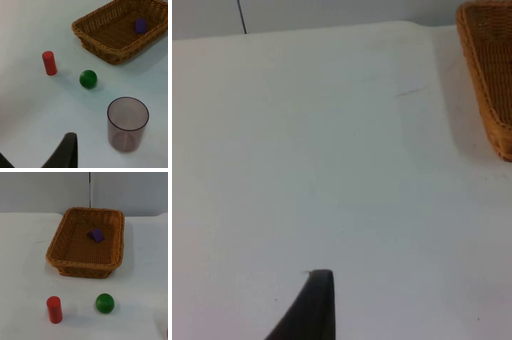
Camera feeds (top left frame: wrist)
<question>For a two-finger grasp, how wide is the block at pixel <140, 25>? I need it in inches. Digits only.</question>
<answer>1.4</answer>
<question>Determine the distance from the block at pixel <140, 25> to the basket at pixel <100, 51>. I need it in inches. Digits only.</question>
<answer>7.3</answer>
